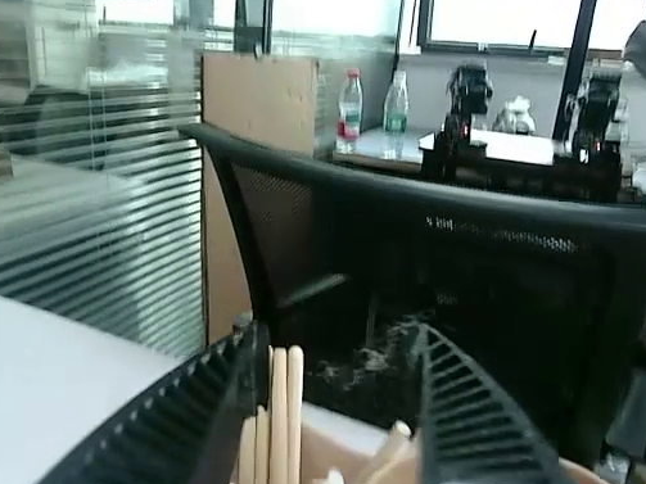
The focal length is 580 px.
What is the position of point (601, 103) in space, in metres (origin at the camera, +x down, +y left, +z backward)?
(-0.257, -0.516, -1.100)

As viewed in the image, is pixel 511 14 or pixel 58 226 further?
pixel 511 14

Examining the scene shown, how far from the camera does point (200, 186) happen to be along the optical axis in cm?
109.6

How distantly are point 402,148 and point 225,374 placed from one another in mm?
1640

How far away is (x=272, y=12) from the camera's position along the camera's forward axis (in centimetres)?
130.4

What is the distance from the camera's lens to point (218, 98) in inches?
44.02

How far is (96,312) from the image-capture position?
39.01 inches

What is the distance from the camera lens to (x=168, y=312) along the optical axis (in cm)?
116.4

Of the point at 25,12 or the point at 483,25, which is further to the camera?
the point at 483,25

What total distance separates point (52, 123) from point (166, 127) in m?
0.250

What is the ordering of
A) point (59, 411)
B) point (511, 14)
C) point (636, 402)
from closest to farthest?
point (59, 411) → point (636, 402) → point (511, 14)

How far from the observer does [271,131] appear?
1237 mm

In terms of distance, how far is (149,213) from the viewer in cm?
107.6

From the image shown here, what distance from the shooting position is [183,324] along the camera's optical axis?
3.956 ft

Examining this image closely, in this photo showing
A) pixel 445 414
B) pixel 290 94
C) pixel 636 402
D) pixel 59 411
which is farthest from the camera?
pixel 290 94

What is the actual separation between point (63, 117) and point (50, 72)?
6.8cm

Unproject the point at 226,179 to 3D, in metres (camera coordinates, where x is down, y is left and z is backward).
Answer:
(-0.075, 0.114, -0.684)

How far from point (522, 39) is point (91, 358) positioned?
1.973 m

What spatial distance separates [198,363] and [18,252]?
0.837 meters

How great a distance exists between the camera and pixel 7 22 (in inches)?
30.13

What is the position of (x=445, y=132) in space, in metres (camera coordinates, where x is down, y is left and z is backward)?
(-0.231, -0.258, -1.242)

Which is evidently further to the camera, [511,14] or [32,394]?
[511,14]

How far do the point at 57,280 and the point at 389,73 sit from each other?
1.436 meters
